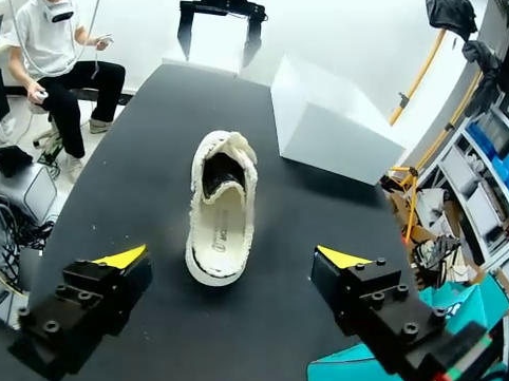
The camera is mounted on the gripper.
**open gripper how much for the shoe at [220, 208]?
(a) 3.4 centimetres (b) 7.7 centimetres (c) 5.2 centimetres (d) 2.3 centimetres**
b

